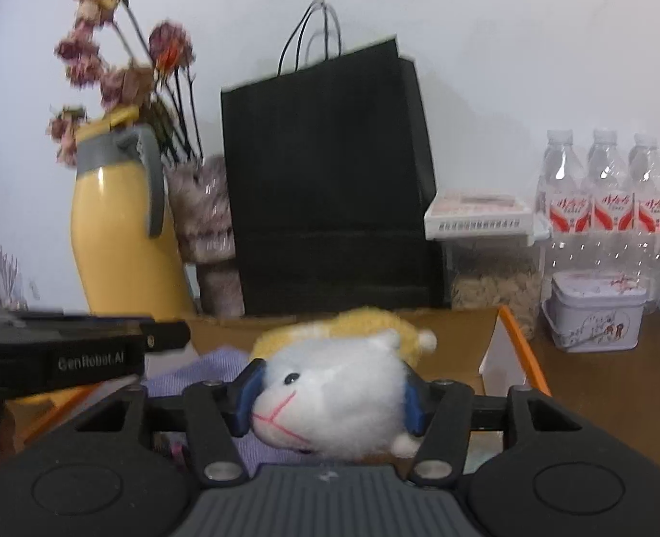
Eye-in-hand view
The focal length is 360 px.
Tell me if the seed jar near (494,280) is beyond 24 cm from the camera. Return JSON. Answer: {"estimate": true}
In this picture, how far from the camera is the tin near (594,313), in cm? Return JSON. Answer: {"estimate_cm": 28.3}
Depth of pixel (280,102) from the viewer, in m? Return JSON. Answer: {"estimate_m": 0.393}
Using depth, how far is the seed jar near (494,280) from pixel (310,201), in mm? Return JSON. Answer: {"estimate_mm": 222}
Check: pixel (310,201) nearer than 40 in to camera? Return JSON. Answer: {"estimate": true}
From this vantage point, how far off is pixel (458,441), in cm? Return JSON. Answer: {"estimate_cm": 6.4}
